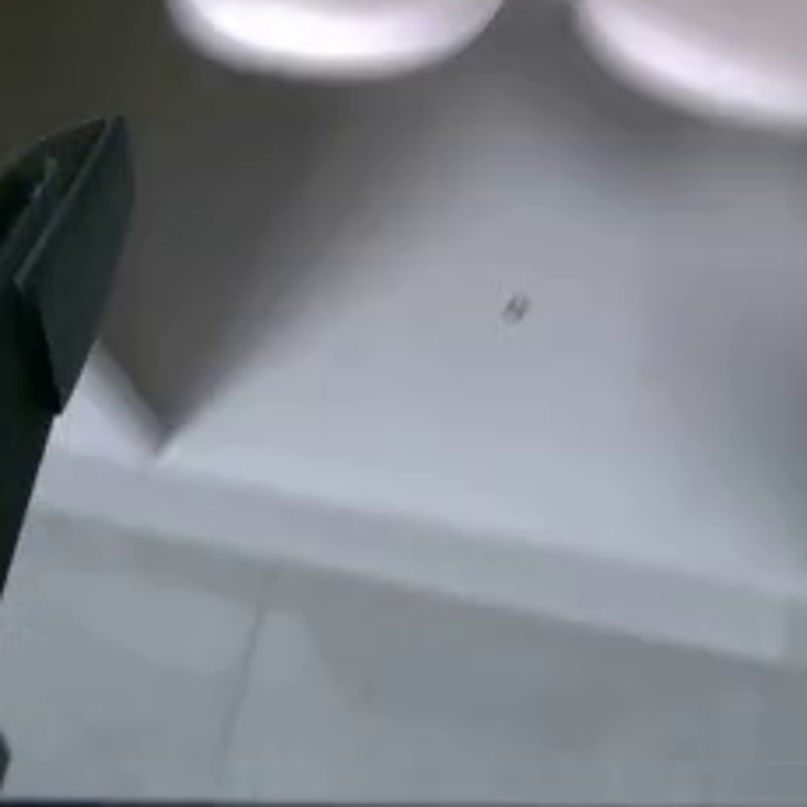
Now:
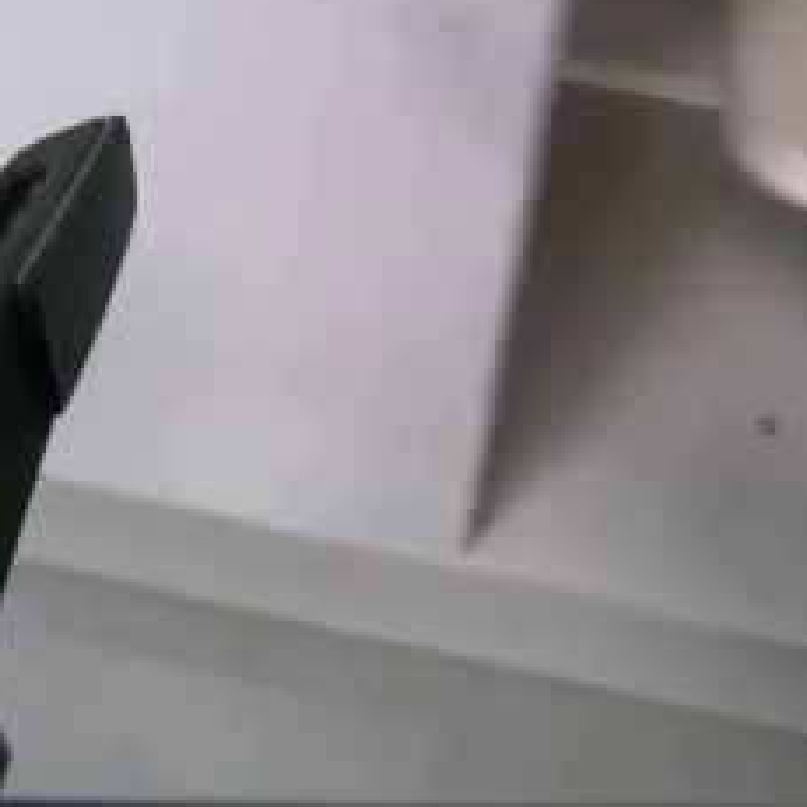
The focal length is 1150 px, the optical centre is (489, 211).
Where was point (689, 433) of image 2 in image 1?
[428, 321]
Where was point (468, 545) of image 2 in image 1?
[158, 447]
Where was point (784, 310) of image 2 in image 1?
[553, 183]
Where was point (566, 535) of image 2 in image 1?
[277, 433]
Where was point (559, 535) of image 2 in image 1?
[270, 433]
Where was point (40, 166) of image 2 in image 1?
on the gripper
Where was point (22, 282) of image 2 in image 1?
on the gripper
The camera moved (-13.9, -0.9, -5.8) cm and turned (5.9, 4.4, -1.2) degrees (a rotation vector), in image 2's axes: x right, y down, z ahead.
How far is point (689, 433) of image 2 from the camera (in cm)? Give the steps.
In image 1: (428, 321)
Lens distortion: small
Corrected for the turn = (428, 321) rotated by (-5.9, -4.4, 1.2) degrees = (334, 441)
Parallax in x = 334 − 689 = -355 px
Pixels from centre = 334 − 489 = -155 px
Depth = (focal length × move right − pixels from centre × move ahead) ÷ parallax = (1150 × (-13.9) − (-155) × (-5.8)) ÷ (-355) = (-15985 − 899) ÷ (-355) = -16884 ÷ (-355) = 47.6 cm
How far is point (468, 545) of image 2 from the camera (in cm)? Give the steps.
In image 1: (158, 447)
Lens distortion: small
Corrected for the turn = (158, 447) rotated by (-5.9, -4.4, 1.2) degrees = (43, 573)
Parallax in x = 43 − 468 = -425 px
Pixels from centre = 43 − 489 = -446 px
Depth = (focal length × move right − pixels from centre × move ahead) ÷ parallax = (1150 × (-13.9) − (-446) × (-5.8)) ÷ (-425) = (-15985 − 2586.8) ÷ (-425) = -18571.8 ÷ (-425) = 43.7 cm
